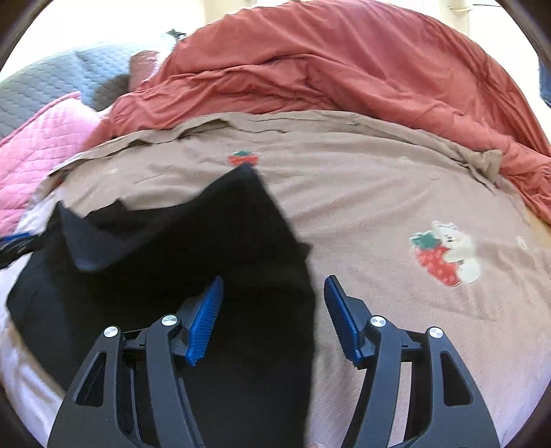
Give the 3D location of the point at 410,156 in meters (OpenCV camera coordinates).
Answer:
(0.252, -0.129, 0.316)

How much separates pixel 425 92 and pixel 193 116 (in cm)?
59.0

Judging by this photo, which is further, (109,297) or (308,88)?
(308,88)

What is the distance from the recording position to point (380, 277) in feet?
0.534

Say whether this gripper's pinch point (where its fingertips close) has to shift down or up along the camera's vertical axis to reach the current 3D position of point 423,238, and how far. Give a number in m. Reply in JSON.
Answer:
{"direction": "up", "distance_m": 0.024}

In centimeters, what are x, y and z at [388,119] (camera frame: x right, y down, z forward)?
(24.3, -22.7, 35.7)

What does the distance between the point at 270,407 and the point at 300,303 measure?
0.259 ft

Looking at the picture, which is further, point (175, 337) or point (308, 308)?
point (308, 308)

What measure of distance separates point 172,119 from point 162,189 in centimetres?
26.5

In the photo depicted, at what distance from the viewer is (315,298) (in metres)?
0.154

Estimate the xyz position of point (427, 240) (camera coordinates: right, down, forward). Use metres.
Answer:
(0.166, 0.015, 0.183)

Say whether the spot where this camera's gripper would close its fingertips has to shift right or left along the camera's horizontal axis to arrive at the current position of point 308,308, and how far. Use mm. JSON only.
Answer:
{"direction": "right", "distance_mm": 25}

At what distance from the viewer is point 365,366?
2.44 inches

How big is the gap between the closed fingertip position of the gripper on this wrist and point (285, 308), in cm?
2.8

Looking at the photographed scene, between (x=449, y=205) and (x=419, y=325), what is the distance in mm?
198

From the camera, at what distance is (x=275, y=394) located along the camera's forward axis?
103 millimetres

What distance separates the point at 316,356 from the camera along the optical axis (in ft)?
0.408

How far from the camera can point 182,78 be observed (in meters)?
0.425

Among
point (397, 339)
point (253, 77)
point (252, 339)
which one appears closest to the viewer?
point (397, 339)

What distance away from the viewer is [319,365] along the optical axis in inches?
4.68

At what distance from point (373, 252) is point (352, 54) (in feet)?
1.584

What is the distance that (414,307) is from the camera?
136mm

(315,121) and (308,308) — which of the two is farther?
(315,121)

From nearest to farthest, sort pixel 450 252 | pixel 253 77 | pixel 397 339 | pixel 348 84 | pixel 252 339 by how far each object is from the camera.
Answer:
pixel 397 339 < pixel 252 339 < pixel 450 252 < pixel 348 84 < pixel 253 77

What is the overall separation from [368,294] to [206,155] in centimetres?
30.9

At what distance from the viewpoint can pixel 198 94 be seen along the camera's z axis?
1.374 feet

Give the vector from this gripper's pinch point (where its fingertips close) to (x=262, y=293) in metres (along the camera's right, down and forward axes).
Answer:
(-0.008, 0.010, 0.014)
